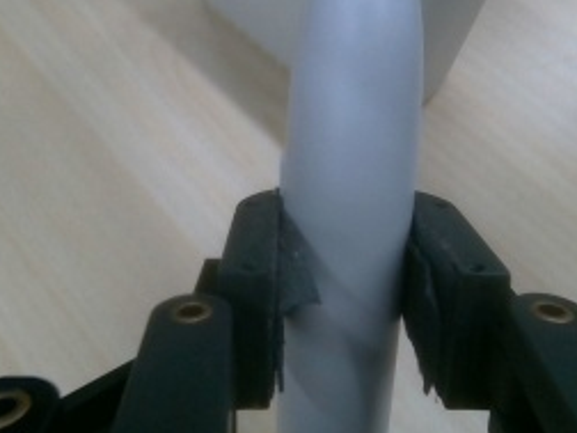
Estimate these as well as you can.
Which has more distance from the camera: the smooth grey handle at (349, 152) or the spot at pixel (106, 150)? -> the spot at pixel (106, 150)
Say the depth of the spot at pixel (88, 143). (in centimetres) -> roughly 23.8 centimetres
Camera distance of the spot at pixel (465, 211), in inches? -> roughly 9.2 inches
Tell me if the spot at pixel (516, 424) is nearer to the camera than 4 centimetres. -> no
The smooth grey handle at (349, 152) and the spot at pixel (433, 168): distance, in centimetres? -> roughly 16.8 centimetres
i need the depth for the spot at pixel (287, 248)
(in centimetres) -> roughly 9.2 centimetres
